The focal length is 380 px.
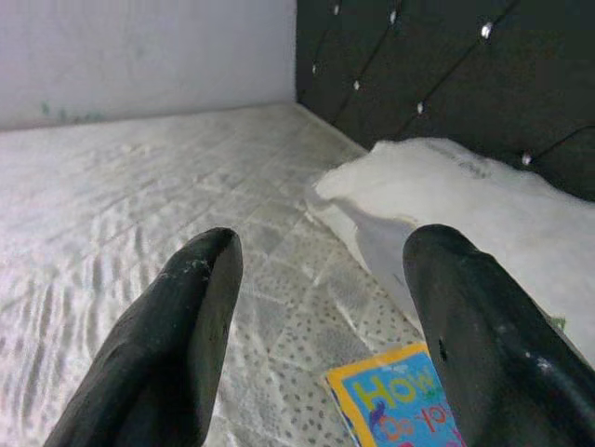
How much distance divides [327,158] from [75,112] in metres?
0.83

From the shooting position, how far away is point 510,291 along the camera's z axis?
0.223ft

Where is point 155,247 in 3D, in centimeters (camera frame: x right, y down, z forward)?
(-27.2, 4.6, 70.7)

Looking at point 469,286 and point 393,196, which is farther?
point 393,196

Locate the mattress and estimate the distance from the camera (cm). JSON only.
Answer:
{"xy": [140, 186], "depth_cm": 89.3}

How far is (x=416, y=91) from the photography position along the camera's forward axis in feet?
2.84

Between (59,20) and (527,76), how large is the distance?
1.21 meters

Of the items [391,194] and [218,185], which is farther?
[218,185]

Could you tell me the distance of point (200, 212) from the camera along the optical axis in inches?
31.92

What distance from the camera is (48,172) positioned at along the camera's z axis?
935 millimetres

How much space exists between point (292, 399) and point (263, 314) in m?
0.15

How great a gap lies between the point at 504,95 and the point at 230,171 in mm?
632

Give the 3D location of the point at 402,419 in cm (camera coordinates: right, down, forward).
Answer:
(12.2, 23.6, 45.1)

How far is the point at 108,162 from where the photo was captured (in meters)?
0.99

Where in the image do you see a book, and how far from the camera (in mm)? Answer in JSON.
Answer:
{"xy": [395, 405], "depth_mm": 465}

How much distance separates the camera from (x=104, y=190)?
875mm

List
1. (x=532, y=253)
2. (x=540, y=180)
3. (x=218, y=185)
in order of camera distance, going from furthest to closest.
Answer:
(x=218, y=185) → (x=540, y=180) → (x=532, y=253)

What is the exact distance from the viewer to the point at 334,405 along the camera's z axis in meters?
0.46

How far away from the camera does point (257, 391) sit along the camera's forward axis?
47.3cm
